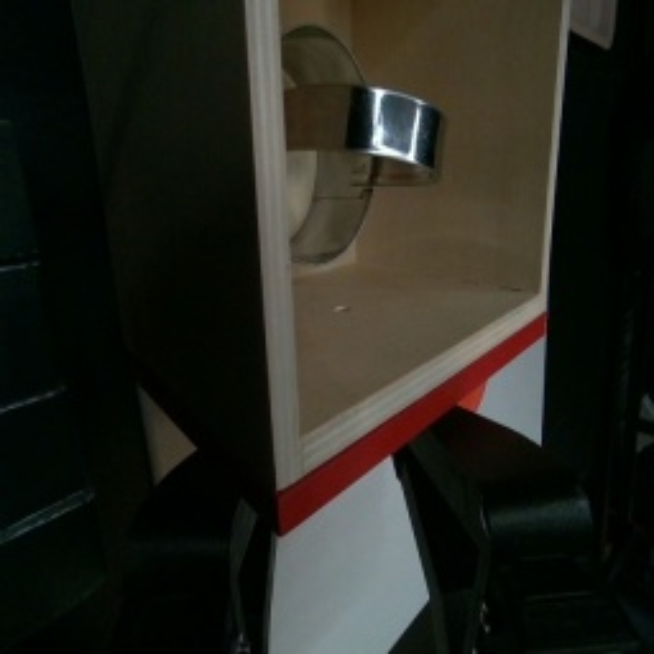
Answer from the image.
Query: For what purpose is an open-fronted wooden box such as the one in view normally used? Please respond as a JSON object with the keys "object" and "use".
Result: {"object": "wooden box", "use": "holding or storing items"}
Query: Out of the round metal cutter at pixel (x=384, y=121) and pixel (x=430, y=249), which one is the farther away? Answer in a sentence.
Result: My answer is pixel (x=430, y=249).
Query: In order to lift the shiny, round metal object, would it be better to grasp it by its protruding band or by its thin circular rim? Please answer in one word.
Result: Band
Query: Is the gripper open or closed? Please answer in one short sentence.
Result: The gripper is open.
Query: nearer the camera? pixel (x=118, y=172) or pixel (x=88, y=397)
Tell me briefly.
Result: Looks like pixel (x=118, y=172).
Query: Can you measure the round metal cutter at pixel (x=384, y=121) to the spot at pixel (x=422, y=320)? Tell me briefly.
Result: Close to 39 mm.
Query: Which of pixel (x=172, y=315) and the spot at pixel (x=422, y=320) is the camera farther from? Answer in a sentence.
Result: The spot at pixel (x=422, y=320) is farther.
